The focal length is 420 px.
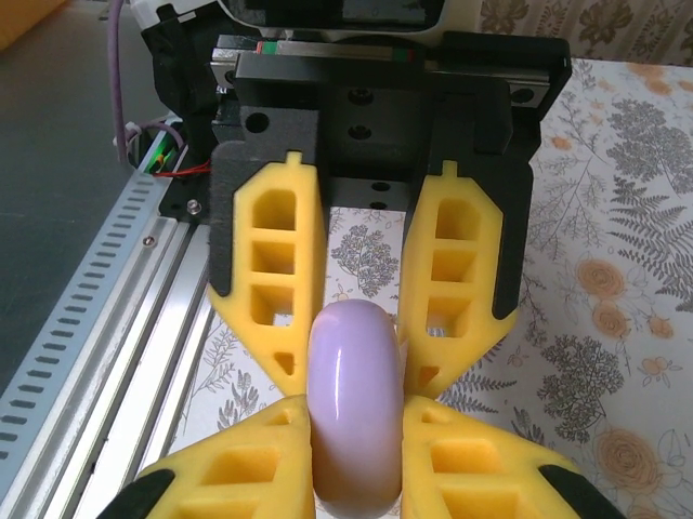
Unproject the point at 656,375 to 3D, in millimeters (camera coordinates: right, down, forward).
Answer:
(232, 88, 315)

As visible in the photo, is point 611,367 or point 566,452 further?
point 611,367

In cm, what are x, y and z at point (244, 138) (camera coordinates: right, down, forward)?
(-2.9, -3.3, 11.5)

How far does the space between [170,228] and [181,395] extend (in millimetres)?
158

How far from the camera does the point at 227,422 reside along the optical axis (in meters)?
0.294

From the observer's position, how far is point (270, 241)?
0.336 ft

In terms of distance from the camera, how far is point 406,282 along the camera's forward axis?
0.112 metres

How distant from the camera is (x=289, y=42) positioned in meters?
0.110

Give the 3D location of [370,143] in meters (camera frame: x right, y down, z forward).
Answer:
(0.006, -0.035, 0.126)

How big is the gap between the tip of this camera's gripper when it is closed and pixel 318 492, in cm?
1.8

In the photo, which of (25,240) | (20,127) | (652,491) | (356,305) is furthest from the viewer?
(20,127)

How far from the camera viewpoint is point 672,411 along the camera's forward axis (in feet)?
0.985

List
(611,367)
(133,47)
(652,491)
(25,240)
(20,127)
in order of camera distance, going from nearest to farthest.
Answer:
(652,491), (611,367), (25,240), (20,127), (133,47)

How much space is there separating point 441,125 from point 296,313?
0.058 metres

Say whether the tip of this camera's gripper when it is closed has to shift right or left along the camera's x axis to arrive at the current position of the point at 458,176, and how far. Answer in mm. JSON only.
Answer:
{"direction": "right", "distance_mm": 25}

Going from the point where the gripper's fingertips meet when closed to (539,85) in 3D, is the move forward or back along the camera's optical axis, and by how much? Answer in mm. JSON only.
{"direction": "forward", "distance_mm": 18}

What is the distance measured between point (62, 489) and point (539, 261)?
0.396m

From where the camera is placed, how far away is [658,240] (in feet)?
1.270

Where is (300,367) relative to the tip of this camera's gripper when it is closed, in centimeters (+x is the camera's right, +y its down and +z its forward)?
(-1.3, -0.9, 0.9)

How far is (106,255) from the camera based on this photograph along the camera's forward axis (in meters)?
0.371

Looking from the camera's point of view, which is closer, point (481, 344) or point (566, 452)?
point (481, 344)

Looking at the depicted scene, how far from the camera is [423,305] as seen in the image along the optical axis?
0.101 metres

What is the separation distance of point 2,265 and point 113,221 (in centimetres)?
9.5

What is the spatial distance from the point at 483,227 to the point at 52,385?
0.338m

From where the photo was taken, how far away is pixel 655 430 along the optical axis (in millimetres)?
293

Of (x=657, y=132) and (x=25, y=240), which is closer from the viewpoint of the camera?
(x=25, y=240)

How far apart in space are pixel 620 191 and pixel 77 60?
667mm
